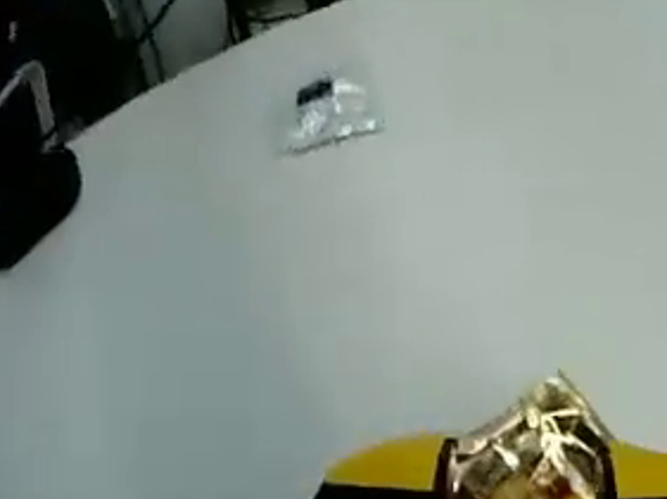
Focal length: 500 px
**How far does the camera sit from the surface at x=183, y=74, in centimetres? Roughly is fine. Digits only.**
34

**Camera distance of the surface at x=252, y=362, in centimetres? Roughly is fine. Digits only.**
19

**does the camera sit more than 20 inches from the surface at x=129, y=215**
no

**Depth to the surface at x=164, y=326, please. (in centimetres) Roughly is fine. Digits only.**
21

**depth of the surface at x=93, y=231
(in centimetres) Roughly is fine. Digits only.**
27

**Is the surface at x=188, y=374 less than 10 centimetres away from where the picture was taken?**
no

